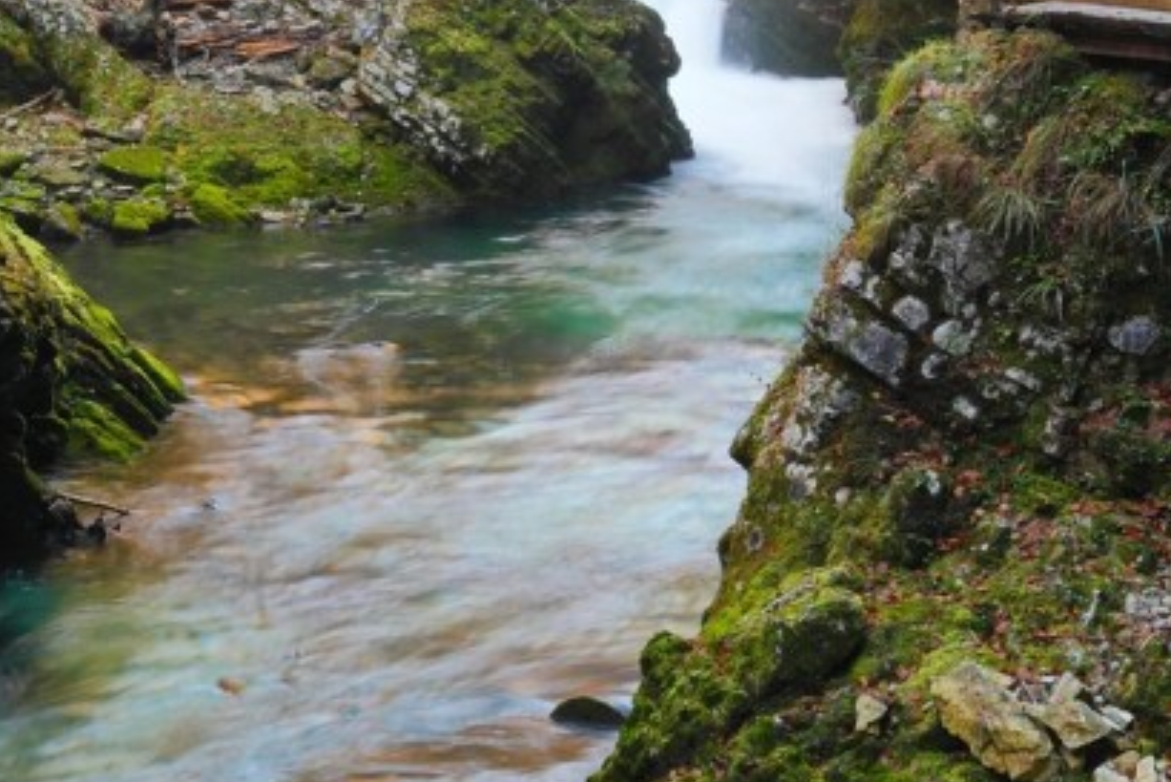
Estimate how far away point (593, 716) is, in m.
7.879
